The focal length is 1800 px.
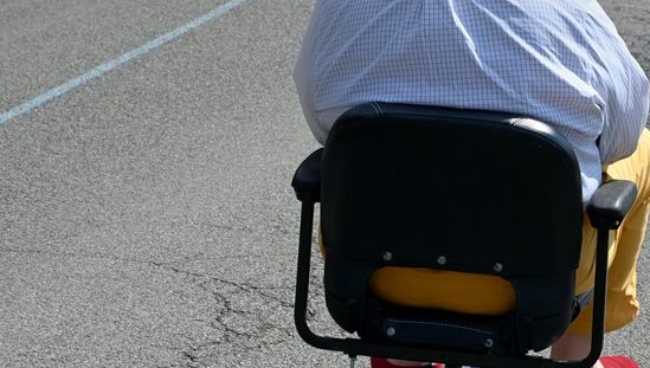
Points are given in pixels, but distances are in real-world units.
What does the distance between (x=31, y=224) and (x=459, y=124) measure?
11.8 feet

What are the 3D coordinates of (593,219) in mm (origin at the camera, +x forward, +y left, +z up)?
(3670, -550, -73)

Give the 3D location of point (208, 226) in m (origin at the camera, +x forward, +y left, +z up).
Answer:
(6.91, 0.45, -0.16)

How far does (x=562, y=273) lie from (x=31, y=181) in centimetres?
414

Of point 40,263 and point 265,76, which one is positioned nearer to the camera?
point 40,263

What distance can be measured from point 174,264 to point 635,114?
292cm

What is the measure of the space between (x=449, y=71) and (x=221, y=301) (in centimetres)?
257

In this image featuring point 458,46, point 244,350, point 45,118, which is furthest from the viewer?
point 45,118

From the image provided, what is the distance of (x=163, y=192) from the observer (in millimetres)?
7349

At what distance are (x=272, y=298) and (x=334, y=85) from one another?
7.88 feet

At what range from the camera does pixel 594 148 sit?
3.79 m

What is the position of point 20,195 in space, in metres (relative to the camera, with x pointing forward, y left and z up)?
(7.24, 1.22, -0.05)

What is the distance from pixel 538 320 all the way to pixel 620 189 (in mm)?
327

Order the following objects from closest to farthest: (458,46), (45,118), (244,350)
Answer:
1. (458,46)
2. (244,350)
3. (45,118)

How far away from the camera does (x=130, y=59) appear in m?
9.69

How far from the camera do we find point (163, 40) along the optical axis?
1019 centimetres

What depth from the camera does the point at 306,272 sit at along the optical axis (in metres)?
3.79

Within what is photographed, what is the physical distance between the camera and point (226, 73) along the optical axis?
9479 mm

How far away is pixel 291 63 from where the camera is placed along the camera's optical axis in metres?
9.72

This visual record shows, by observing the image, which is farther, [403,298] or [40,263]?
[40,263]

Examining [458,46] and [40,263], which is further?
[40,263]

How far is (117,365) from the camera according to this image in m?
5.48

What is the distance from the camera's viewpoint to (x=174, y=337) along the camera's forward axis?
5724mm
